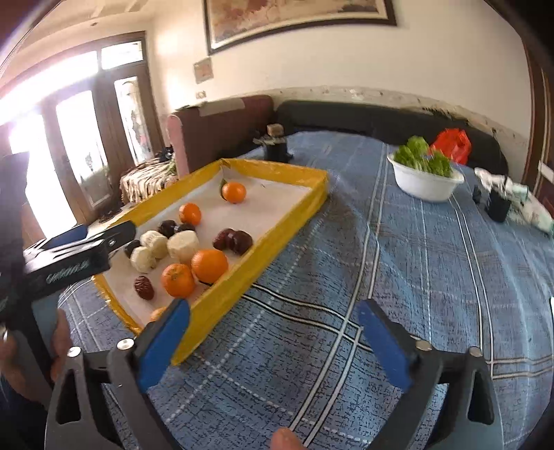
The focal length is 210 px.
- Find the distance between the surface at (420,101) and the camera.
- About 1020mm.
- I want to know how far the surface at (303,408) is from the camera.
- About 109mm.
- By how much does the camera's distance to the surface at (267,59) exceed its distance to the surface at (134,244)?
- About 1187mm.
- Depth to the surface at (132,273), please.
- About 225mm.
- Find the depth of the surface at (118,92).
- About 1802mm.
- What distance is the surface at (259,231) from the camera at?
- About 272mm.
